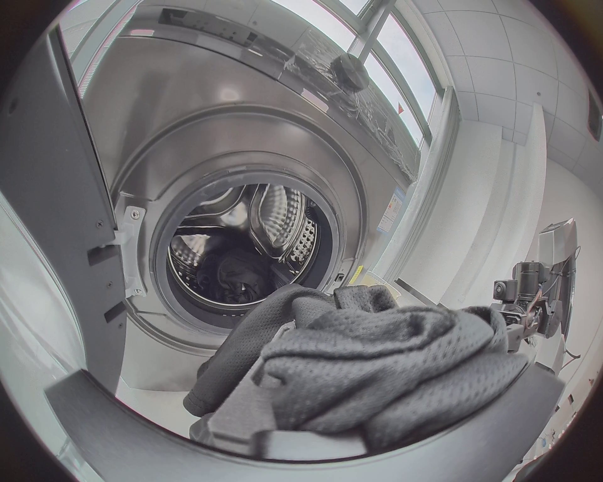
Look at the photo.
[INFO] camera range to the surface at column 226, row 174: 16.4 centimetres
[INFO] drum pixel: column 233, row 279
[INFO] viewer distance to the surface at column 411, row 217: 159.5 centimetres
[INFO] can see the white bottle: false
